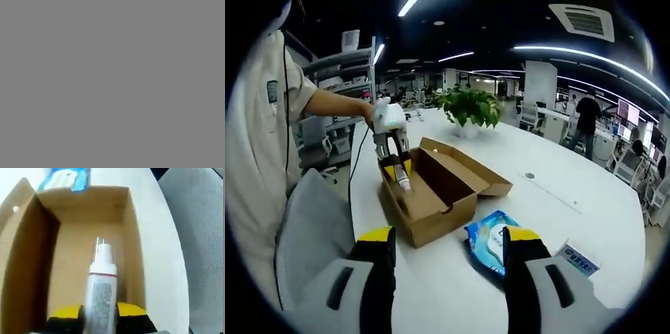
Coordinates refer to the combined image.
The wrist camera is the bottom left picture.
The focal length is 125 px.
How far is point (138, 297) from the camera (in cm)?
12.3
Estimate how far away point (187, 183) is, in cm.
24.1
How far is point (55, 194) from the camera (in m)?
0.18
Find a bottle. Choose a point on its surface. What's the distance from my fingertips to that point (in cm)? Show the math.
Where the fingertips would meet: pixel (96, 297), depth ~ 12.4 cm
Bottle: pixel (100, 297), depth ~ 10.2 cm
Ahead = object depth - fingertip depth = 10.2 - 12.4 = -2.2 cm
Right of the fingertips ~ 0.4 cm
Down from the fingertips ~ -0.9 cm
Total distance = sqrt(ahead**2 + right**2 + down**2) = sqrt((-2.2)**2 + 0.4**2 + (-0.9)**2) = 2.4 cm
